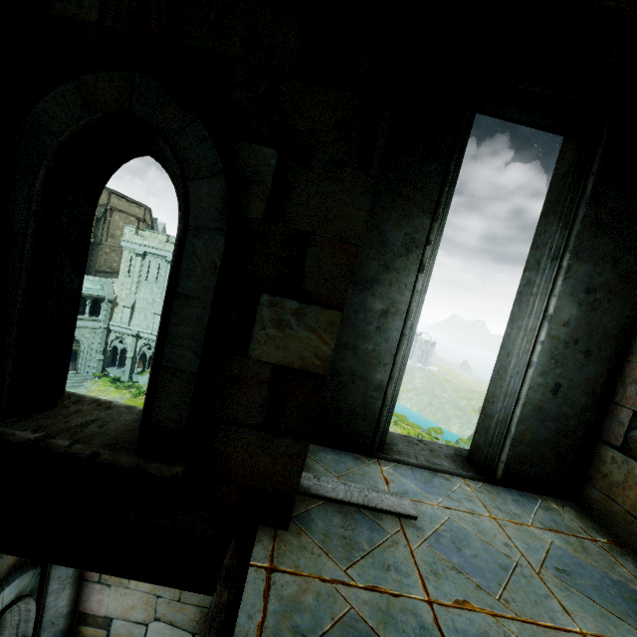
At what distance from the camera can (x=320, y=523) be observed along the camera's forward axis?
7.36 ft

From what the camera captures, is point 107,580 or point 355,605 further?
point 107,580

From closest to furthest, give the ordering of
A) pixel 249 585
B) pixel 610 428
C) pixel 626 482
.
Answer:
1. pixel 249 585
2. pixel 626 482
3. pixel 610 428

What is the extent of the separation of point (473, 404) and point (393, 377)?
274ft

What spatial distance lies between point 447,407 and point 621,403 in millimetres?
76274

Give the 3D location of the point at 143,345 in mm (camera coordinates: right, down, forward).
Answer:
(-19298, 3024, 35188)

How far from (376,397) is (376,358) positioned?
408 mm

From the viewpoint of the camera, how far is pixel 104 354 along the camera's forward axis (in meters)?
35.0

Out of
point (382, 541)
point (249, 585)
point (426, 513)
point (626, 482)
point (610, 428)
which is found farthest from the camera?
point (610, 428)

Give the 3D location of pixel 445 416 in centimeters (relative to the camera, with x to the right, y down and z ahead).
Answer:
(2794, 2159, 7012)

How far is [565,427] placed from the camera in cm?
336

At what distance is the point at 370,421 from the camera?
10.9 feet

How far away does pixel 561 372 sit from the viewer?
3.29m

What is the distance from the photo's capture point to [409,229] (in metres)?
3.12

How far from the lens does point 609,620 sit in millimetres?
2012

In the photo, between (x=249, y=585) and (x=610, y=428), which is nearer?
(x=249, y=585)

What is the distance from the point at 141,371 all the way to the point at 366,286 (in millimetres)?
41465

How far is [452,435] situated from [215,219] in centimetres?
7403

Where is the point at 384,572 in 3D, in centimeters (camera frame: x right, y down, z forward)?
(41, 156, 196)

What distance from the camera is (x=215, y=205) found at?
1839 mm

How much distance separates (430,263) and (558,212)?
140cm

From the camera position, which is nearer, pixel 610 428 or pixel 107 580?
pixel 610 428

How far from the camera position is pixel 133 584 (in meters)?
3.80
